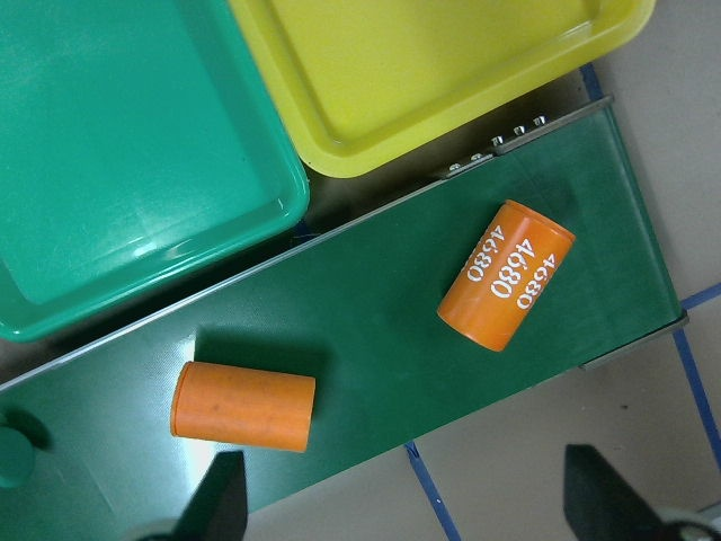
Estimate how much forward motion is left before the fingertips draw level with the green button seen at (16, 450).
About 16.5 cm.
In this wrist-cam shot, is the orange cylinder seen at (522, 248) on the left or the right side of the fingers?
Right.
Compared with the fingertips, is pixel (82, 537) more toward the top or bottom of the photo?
Bottom.
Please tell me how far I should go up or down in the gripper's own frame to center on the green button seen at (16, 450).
Down by 7.6 cm.
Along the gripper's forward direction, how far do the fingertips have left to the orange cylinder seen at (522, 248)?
About 15.0 cm.
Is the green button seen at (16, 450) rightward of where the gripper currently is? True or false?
False.
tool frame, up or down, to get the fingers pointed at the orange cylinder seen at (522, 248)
Up.
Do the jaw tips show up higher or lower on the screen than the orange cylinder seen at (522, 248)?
Lower.
